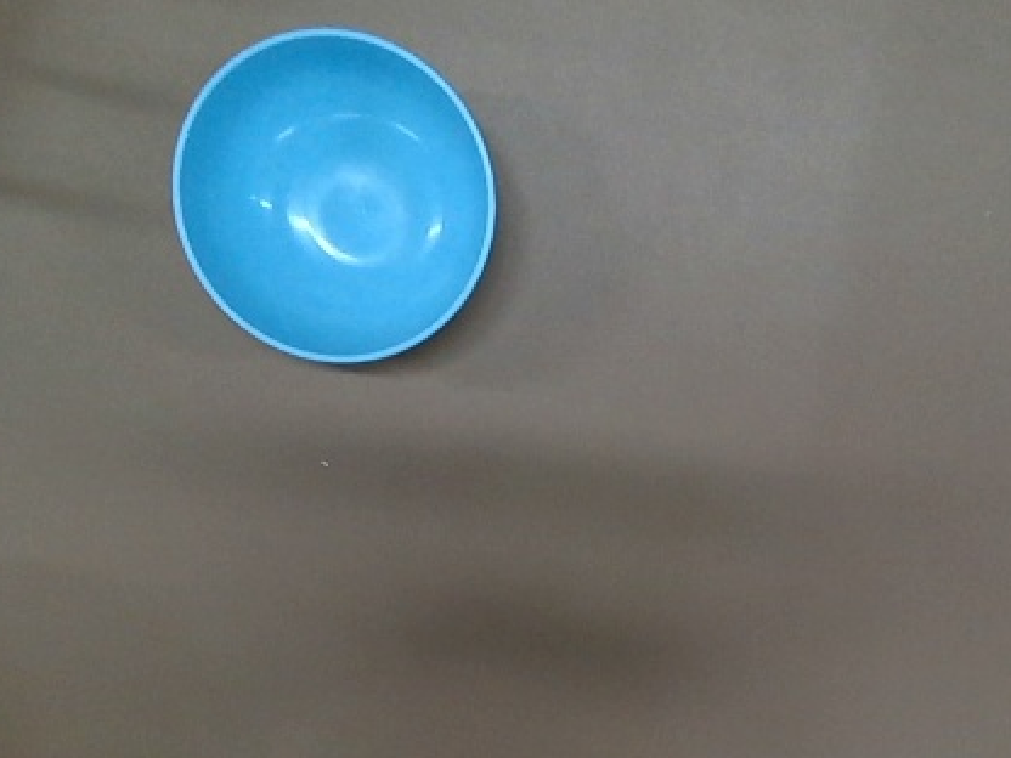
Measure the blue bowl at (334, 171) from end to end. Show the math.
Physical size ≈ 13.4 cm
Opposite edges: (334, 30), (334, 360)
Apparent size = 360 - 30 = 330 px
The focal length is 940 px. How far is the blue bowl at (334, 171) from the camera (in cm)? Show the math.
Distance = focal length * physical size / apparent size = 940 * 13.4 / 330 = 38.2 cm
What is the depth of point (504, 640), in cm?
49.1
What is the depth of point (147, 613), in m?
0.484
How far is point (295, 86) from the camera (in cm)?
39.5
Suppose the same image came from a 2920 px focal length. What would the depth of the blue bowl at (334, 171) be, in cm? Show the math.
Distance = focal length * physical size / apparent size = 2920 * 13.4 / 330 = 118.6 cm
